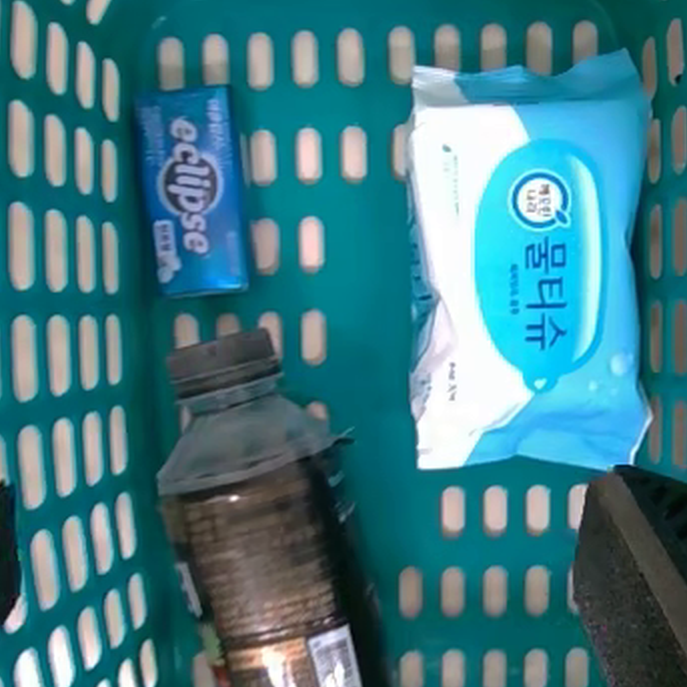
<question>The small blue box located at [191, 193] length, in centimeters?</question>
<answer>Roughly 7.7 centimeters.</answer>
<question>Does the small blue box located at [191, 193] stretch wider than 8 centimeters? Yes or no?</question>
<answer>No.</answer>
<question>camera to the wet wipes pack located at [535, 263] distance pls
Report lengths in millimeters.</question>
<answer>Roughly 265 millimeters.</answer>
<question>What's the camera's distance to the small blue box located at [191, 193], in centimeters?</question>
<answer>Roughly 29.8 centimeters.</answer>
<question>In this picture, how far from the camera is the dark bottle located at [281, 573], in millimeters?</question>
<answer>Roughly 269 millimeters.</answer>
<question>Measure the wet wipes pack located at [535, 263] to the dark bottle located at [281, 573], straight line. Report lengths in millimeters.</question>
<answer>Roughly 137 millimeters.</answer>
